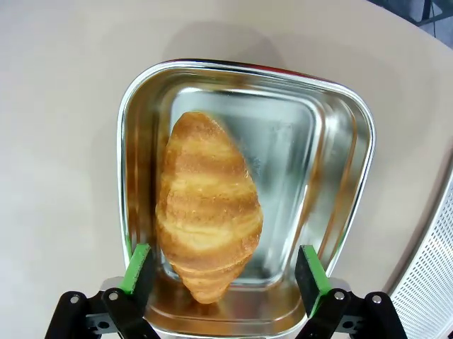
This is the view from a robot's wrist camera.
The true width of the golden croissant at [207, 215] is 2.5 inches.
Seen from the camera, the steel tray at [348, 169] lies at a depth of 5.3 inches.
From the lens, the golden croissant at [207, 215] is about 5.5 inches away.
